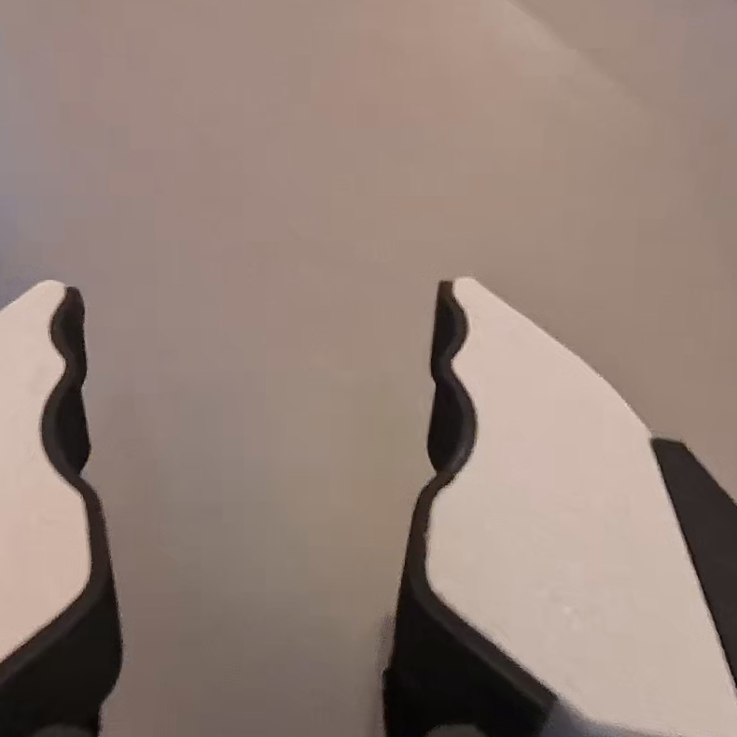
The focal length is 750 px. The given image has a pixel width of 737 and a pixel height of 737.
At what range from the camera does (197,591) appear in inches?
7.41

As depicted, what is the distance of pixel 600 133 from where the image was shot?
0.293 meters

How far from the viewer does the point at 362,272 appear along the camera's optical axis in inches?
9.80

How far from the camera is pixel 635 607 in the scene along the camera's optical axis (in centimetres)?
7.5

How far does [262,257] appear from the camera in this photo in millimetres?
250

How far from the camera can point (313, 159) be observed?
0.276 metres

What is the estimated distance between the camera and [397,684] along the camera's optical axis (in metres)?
0.180

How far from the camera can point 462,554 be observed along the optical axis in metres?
0.078

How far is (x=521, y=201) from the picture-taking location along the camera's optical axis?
271 mm

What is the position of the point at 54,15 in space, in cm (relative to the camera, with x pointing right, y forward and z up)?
(-14.4, 31.6, 16.0)
